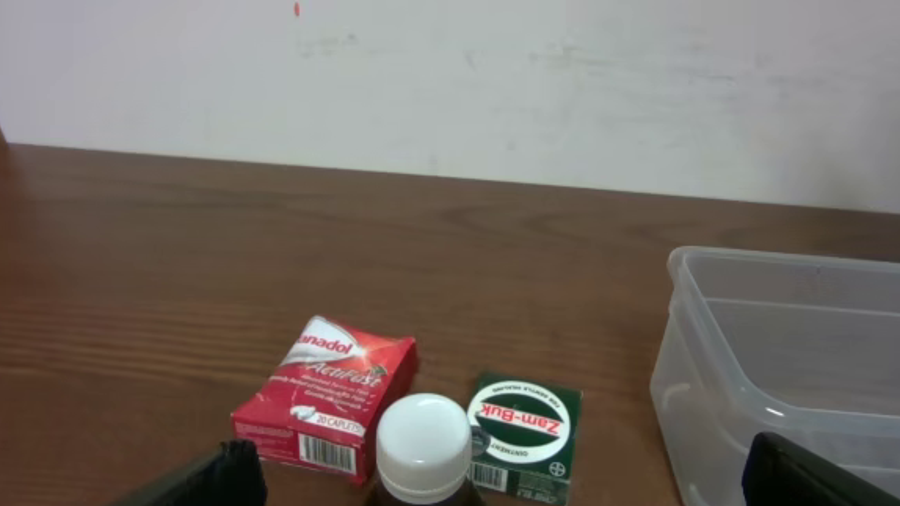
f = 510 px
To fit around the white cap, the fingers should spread 2.9 cm.
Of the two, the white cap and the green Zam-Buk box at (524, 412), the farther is the green Zam-Buk box.
